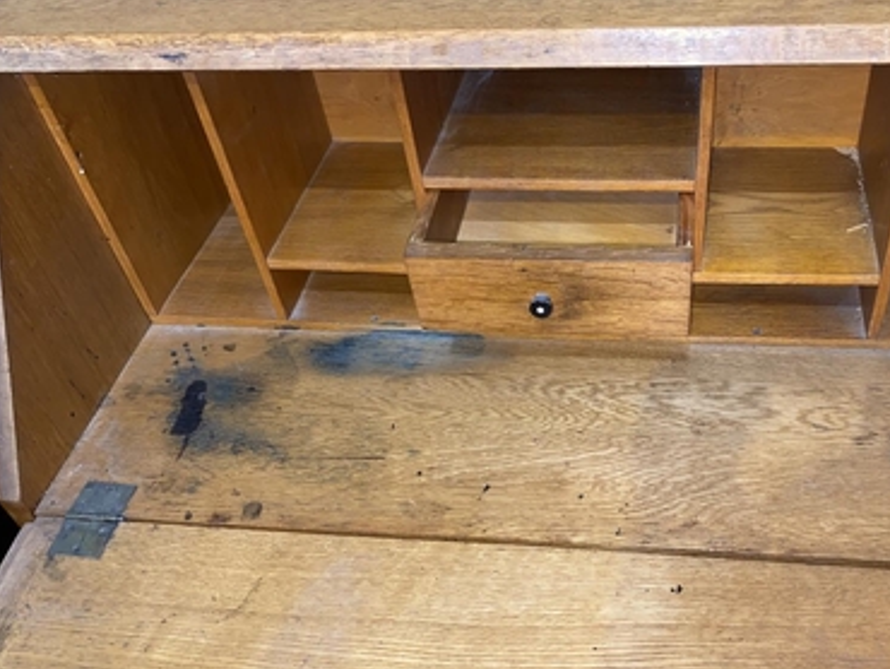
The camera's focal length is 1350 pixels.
The actual distance between the small wooden drawer at pixel x=547, y=282 and point x=809, y=246 is close to 211 mm.
The estimated distance from point x=843, y=648 to point x=876, y=614 is 36 mm.
The depth of the small wooden drawer at pixel x=547, y=282 is 1068 mm.
The estimated depth of point x=843, y=648 from the camera is 926 mm.
The camera is separated from point x=621, y=552 by 984 mm.
